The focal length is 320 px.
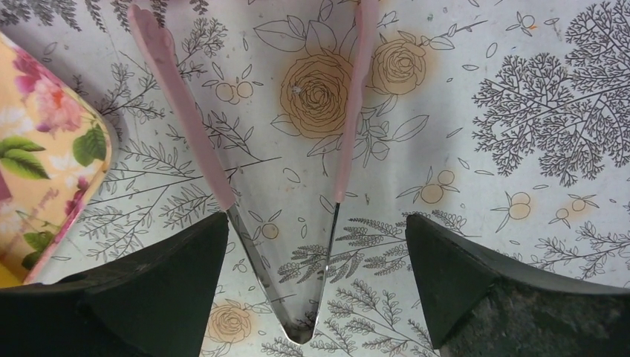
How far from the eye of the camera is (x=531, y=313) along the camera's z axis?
6.2 cm

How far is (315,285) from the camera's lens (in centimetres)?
18.4

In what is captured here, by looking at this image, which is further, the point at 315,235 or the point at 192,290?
the point at 315,235

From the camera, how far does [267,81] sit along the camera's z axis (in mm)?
161

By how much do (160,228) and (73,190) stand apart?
0.05 m

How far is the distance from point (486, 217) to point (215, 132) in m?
0.15

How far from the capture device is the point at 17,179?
173mm

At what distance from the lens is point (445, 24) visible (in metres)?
0.15

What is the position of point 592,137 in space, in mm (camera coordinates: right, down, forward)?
(138, -22, 160)

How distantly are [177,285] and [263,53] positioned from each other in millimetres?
114

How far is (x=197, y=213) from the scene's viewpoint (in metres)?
0.18

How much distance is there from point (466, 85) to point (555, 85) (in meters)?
0.04

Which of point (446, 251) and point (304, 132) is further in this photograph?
point (304, 132)

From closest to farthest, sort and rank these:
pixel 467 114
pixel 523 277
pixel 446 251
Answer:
pixel 523 277 → pixel 446 251 → pixel 467 114

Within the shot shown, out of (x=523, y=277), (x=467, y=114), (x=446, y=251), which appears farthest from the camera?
(x=467, y=114)

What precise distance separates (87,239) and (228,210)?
0.283 feet

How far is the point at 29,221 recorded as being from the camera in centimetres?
17.9

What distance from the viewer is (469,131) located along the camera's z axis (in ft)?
0.53

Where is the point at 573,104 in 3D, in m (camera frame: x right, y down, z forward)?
(0.126, -0.038, 0.157)

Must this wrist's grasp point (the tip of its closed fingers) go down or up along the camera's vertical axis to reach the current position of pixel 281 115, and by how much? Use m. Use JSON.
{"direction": "up", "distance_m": 0.052}

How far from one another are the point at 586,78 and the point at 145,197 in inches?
9.24

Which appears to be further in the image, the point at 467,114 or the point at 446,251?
the point at 467,114

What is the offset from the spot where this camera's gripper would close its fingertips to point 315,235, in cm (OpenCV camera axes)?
(-0.1, 1.1, 2.8)

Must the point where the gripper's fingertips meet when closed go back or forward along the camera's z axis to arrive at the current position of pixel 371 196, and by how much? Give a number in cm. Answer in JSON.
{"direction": "forward", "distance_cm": 2.2}

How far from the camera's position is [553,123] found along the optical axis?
159 millimetres

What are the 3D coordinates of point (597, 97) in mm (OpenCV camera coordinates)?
(137, -42, 156)

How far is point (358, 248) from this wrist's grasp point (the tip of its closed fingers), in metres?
0.04
